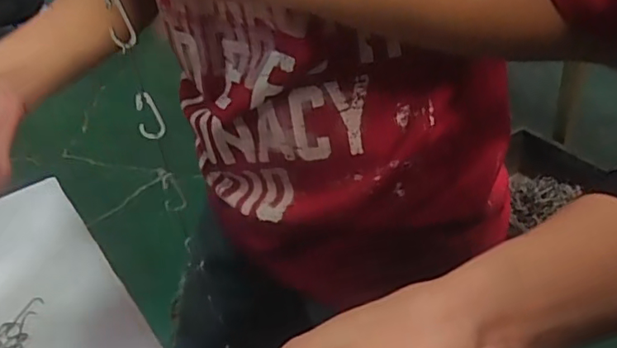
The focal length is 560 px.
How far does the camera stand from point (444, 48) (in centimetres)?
36.7

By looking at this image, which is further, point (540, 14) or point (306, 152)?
point (306, 152)

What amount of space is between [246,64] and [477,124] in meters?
0.185

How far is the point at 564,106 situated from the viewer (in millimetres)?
1169

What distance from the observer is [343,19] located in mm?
340

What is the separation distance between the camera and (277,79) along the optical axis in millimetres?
392

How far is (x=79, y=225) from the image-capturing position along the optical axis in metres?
0.564

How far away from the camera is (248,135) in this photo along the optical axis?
17.57 inches

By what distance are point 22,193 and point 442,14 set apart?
49.3cm

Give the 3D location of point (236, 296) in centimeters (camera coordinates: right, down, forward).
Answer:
(-8.0, 13.5, 62.3)

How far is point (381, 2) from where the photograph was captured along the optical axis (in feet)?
1.103

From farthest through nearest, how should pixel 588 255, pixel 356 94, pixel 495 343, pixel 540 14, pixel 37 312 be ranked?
pixel 37 312 → pixel 356 94 → pixel 540 14 → pixel 588 255 → pixel 495 343

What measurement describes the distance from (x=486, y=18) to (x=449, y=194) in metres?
0.142

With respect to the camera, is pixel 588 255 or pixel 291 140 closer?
pixel 588 255

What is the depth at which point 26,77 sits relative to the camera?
1.401ft

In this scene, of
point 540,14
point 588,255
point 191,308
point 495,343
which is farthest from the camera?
point 191,308

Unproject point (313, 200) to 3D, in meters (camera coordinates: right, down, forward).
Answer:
(0.004, 0.021, 0.443)

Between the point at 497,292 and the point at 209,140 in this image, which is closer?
the point at 497,292

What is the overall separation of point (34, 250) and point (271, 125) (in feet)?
0.952

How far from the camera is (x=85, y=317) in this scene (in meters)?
0.462

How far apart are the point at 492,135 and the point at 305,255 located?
18.5 centimetres

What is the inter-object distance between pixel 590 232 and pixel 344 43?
0.197 m

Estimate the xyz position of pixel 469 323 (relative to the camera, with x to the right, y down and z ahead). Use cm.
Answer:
(6.0, 5.6, 21.2)
